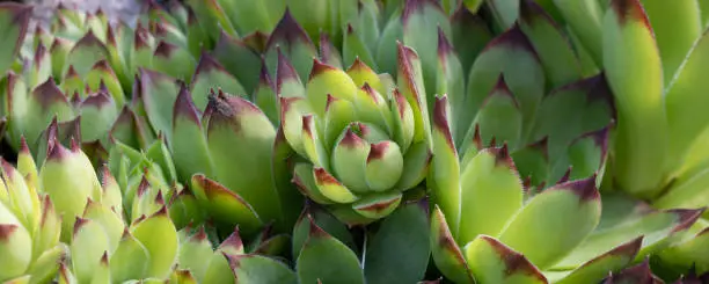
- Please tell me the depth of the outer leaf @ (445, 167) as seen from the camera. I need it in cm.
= 21.8
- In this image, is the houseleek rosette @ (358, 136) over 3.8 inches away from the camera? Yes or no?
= yes
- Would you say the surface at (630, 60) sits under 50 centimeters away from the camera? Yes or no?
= yes
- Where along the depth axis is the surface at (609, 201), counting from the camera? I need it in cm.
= 24.6
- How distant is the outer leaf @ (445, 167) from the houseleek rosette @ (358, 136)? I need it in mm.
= 18
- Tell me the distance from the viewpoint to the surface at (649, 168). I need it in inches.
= 9.9
